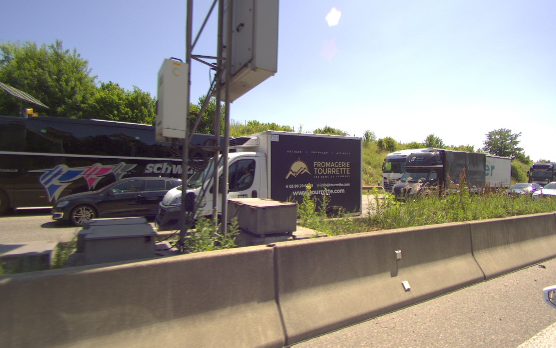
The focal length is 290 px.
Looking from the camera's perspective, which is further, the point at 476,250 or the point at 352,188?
the point at 352,188

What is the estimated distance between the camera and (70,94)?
2324 cm

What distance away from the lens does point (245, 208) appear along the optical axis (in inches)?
120

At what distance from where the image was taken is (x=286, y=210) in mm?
3253

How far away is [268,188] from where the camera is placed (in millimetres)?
6787

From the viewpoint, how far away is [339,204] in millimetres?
7995

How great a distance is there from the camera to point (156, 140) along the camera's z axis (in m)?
3.08

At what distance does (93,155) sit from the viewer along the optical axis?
11419 millimetres

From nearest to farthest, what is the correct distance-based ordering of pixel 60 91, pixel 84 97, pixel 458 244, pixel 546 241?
pixel 458 244 → pixel 546 241 → pixel 60 91 → pixel 84 97

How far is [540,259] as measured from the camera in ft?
17.3

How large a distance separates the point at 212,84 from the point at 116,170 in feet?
34.2

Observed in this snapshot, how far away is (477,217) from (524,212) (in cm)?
164

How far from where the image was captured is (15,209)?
11.2 meters

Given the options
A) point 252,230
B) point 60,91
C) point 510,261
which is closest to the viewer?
point 252,230

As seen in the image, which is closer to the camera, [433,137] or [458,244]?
[458,244]

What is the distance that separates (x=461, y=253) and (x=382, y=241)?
1776mm

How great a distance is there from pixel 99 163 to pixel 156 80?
10683mm

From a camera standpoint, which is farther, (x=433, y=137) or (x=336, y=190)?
(x=433, y=137)

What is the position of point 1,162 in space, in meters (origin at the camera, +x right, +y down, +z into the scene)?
(-9.92, -0.48, 10.15)

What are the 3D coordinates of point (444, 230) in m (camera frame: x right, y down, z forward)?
(2.39, 0.76, 4.14)

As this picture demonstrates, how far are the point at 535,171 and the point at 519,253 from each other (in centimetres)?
4246

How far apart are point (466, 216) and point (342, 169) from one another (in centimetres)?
349

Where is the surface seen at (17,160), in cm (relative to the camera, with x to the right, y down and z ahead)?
(-952, -55, 1034)
